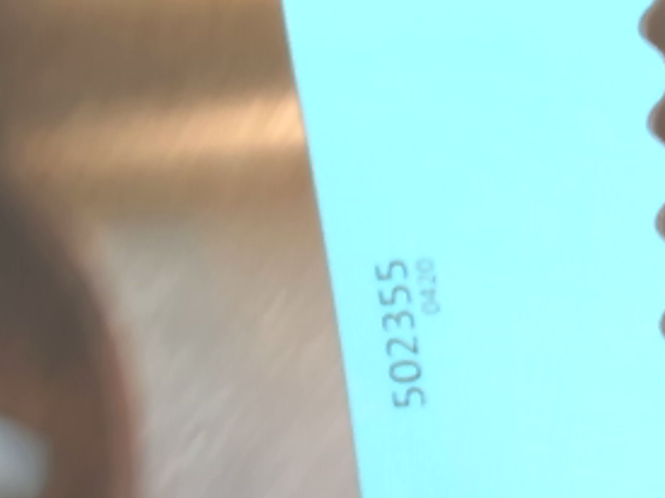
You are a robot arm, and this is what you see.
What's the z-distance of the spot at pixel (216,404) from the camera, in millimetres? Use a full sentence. Seen from the camera, the spot at pixel (216,404) lies at a depth of 390 millimetres.
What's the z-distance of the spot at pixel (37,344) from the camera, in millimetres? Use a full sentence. Seen from the camera, the spot at pixel (37,344) lies at a depth of 342 millimetres.
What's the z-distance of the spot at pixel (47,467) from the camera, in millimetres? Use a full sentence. Seen from the camera, the spot at pixel (47,467) lies at a depth of 339 millimetres.
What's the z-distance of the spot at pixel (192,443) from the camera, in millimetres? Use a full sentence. Seen from the camera, the spot at pixel (192,443) lies at a depth of 387 millimetres.
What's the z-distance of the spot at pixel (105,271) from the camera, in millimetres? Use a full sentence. Seen from the camera, the spot at pixel (105,271) lies at a depth of 395 millimetres.
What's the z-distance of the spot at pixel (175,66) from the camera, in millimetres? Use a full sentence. Seen from the camera, the spot at pixel (175,66) lies at a depth of 406 millimetres.
